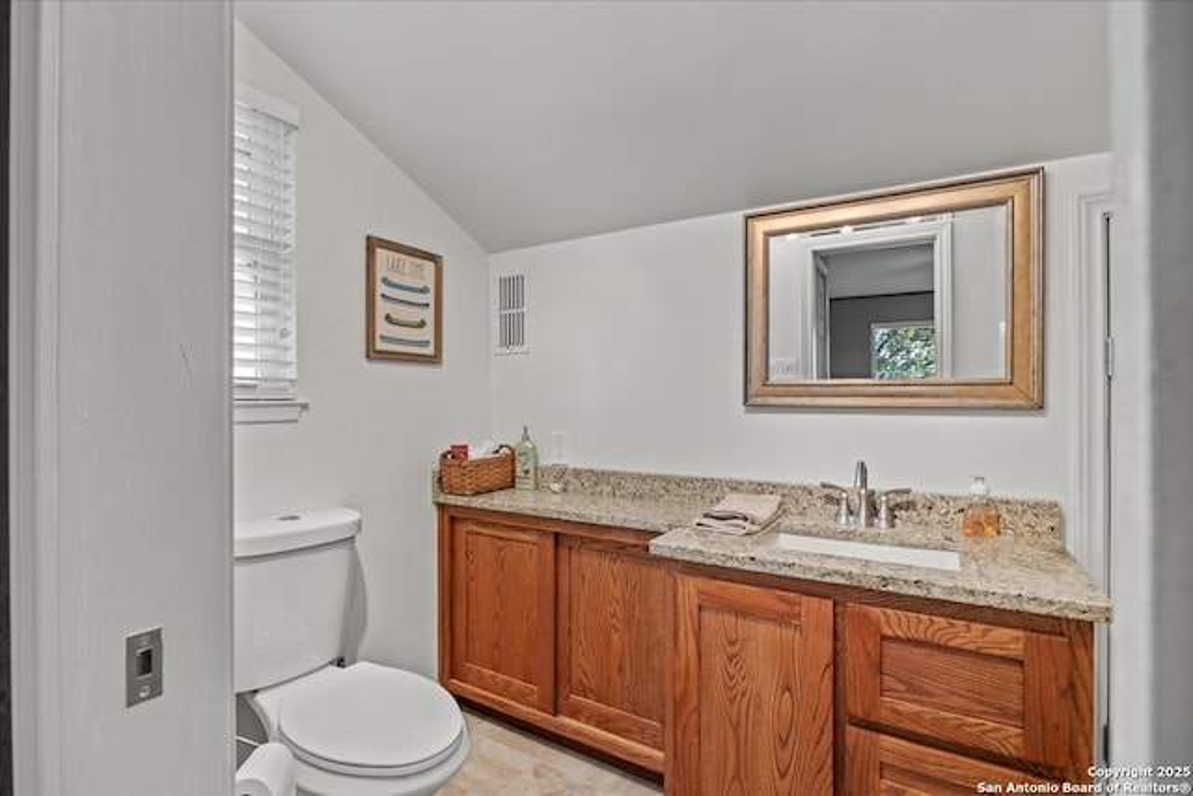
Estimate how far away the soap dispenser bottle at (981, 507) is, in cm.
181.2
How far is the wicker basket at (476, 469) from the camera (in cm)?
244.5
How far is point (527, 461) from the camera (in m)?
2.602
